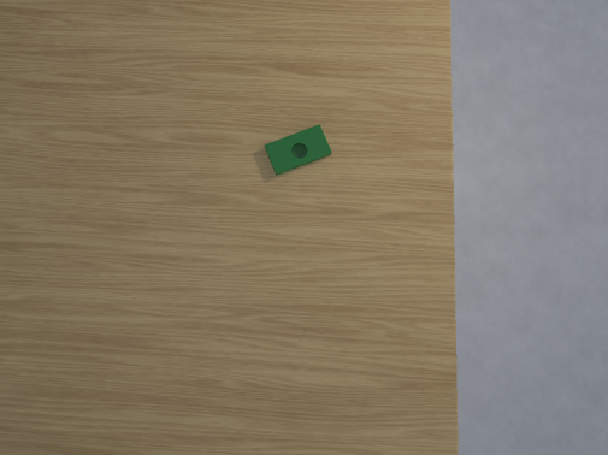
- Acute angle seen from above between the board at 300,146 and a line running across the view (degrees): 22
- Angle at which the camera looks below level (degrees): 82
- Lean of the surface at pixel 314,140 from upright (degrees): 90
